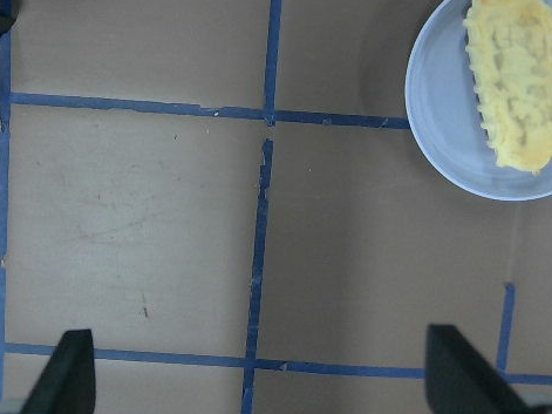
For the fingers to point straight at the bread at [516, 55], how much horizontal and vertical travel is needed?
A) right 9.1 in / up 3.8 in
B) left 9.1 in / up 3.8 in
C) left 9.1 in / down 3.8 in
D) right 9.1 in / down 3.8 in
A
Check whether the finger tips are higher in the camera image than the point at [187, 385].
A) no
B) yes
B
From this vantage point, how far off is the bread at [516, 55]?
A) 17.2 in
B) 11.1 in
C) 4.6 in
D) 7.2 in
A
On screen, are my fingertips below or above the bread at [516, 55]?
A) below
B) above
A
